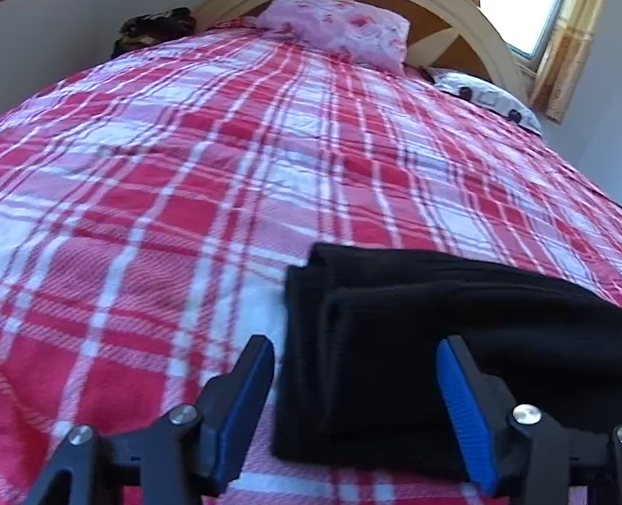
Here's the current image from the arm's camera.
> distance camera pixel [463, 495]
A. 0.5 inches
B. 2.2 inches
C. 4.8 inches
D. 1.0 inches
C.
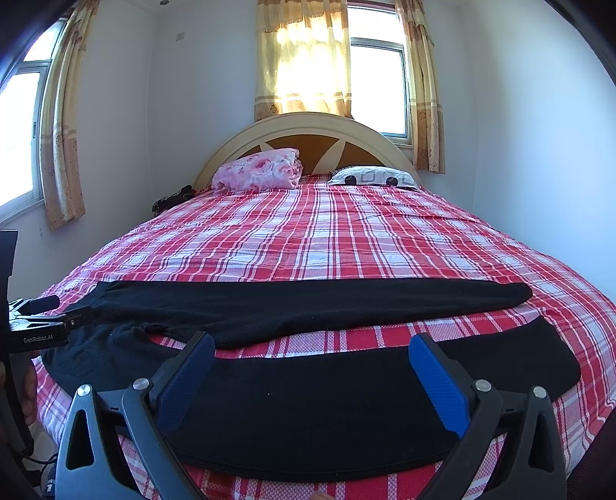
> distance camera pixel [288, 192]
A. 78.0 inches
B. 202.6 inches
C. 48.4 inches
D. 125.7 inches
C.
